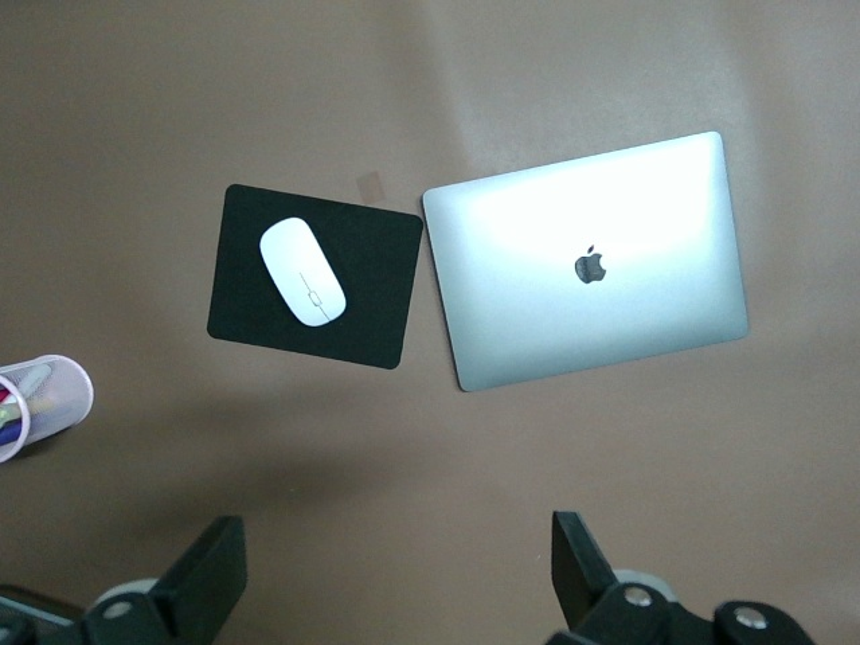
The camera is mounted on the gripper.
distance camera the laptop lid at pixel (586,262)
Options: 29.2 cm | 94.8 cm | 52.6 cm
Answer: 52.6 cm
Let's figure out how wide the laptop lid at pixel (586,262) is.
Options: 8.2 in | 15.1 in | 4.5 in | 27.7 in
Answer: 8.2 in
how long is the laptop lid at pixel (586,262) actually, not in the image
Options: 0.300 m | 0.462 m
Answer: 0.300 m
